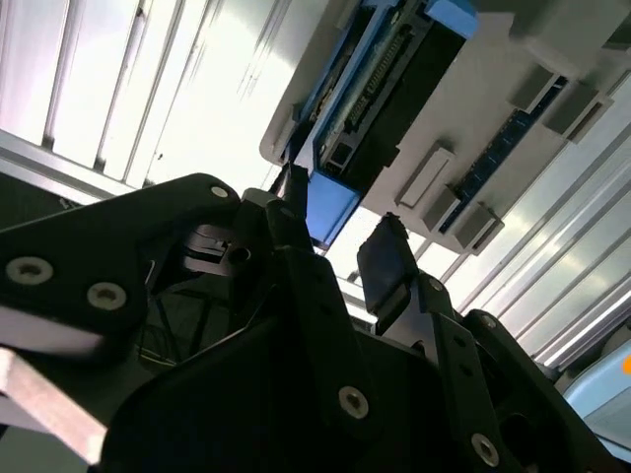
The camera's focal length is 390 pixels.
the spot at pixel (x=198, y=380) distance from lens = 6.4cm
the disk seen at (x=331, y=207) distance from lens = 15.8cm
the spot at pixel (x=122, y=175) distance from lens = 32.0cm
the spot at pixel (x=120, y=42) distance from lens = 27.0cm
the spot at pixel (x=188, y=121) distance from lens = 29.9cm
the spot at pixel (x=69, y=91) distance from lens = 28.6cm
